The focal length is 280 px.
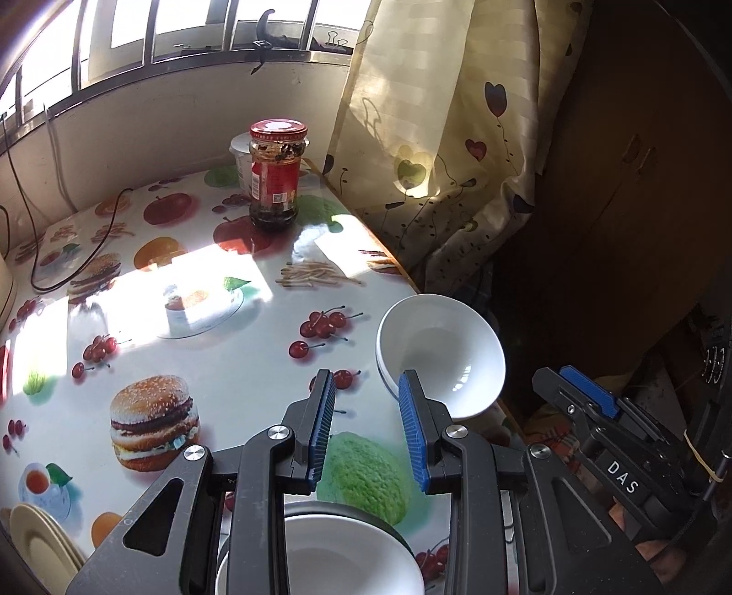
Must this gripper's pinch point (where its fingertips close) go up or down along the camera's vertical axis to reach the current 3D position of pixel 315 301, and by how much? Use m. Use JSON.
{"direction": "up", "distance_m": 0.041}

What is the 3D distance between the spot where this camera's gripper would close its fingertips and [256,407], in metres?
0.124

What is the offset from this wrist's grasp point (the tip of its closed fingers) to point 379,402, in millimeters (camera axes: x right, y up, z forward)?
(14, -47, 103)

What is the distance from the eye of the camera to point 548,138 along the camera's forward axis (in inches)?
22.38

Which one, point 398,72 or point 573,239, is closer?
point 398,72

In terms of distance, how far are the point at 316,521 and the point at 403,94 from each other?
0.498 meters

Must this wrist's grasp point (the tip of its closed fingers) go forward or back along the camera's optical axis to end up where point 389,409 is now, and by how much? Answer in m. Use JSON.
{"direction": "forward", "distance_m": 0.100}

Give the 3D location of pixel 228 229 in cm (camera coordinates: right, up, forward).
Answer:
(-17.4, 10.1, 32.4)

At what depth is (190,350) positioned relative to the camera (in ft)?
0.717

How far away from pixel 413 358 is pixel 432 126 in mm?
342

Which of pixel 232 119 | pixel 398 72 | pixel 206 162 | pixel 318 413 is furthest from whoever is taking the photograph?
pixel 206 162

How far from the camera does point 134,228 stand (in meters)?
0.289

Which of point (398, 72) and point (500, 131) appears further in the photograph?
point (500, 131)

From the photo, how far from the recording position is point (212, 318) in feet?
0.798

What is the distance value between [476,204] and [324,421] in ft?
1.705

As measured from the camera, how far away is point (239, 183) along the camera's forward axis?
395 mm

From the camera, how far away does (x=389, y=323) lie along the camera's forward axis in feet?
0.714

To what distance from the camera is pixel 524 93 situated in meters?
0.263

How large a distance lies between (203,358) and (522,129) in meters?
0.502

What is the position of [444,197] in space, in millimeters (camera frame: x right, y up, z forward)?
(145, 196, 463)

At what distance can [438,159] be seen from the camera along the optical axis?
433 mm

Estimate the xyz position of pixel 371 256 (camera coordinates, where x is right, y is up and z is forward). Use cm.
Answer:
(1.0, 6.3, 34.4)

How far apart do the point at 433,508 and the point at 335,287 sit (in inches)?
9.37

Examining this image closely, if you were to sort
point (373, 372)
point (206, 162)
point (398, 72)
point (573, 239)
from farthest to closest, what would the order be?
point (573, 239) > point (206, 162) > point (398, 72) > point (373, 372)

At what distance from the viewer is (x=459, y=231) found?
1.565 feet

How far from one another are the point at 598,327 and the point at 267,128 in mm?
961
